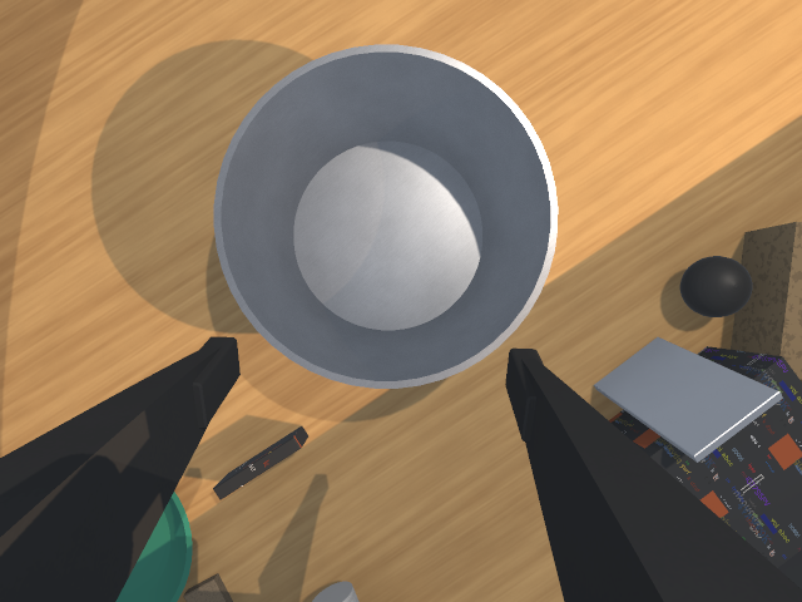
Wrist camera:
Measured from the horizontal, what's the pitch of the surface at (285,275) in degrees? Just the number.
73
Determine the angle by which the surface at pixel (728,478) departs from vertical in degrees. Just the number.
90
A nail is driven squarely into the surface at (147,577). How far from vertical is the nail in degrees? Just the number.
0
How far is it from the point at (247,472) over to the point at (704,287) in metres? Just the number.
0.329
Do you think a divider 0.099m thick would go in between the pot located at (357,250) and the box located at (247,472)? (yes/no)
No.
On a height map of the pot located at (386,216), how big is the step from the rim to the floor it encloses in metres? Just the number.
0.081
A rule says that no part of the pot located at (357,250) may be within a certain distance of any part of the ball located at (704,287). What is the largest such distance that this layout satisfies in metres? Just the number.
0.124
